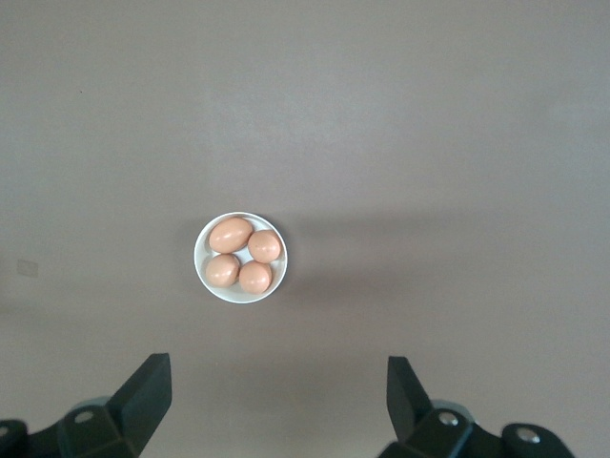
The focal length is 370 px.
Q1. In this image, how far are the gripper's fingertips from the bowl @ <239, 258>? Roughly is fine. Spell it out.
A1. Thirty-four centimetres.

